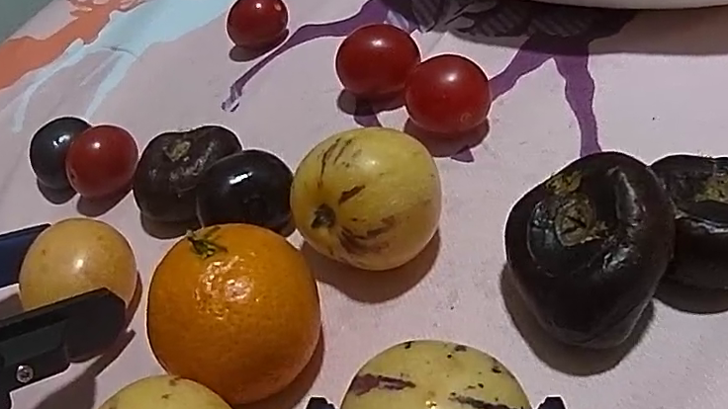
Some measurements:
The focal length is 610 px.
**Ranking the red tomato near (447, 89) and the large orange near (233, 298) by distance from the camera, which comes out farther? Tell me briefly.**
The more distant is the red tomato.

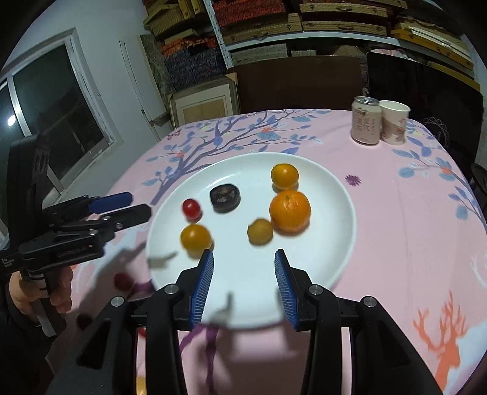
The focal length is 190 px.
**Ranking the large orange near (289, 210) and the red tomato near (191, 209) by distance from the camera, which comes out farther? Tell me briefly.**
The more distant is the red tomato.

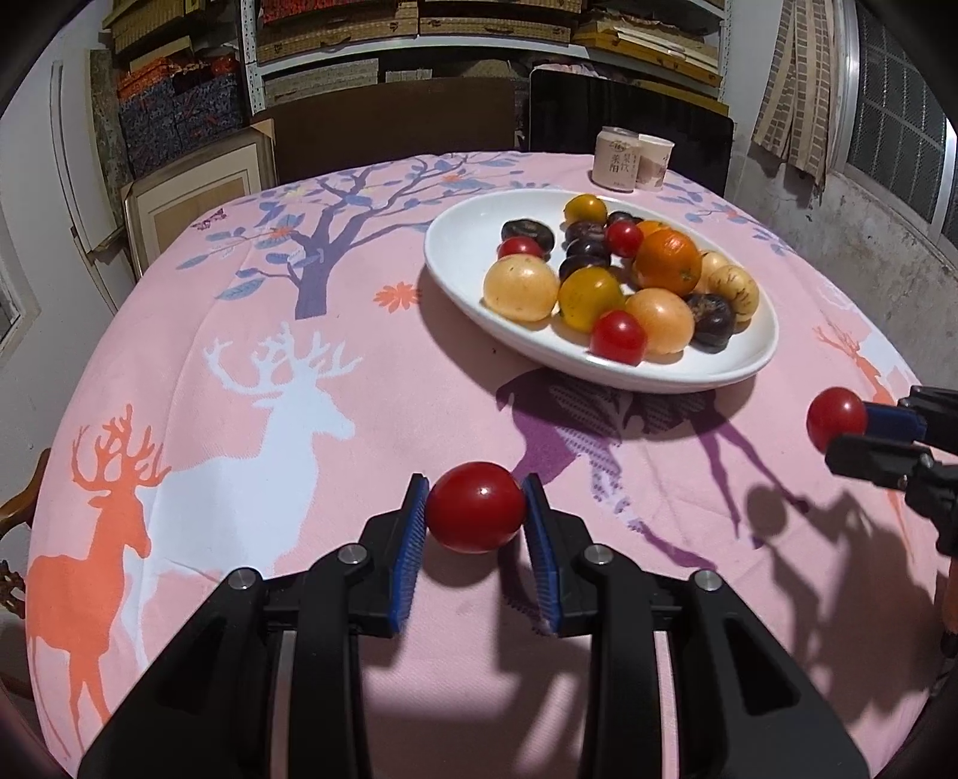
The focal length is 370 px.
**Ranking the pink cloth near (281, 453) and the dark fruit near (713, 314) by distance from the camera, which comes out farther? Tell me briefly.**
The more distant is the dark fruit.

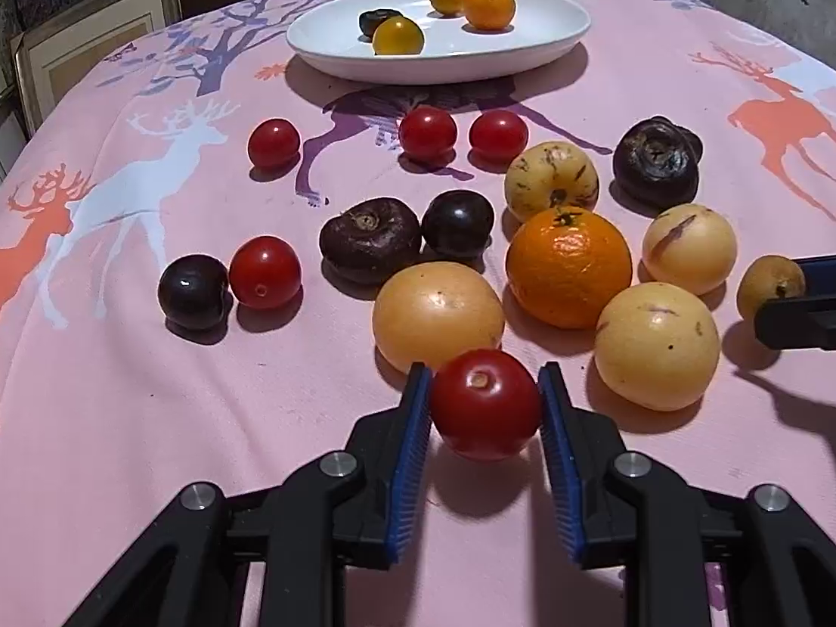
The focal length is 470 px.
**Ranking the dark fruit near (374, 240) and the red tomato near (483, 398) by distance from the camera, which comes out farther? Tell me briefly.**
The more distant is the dark fruit.

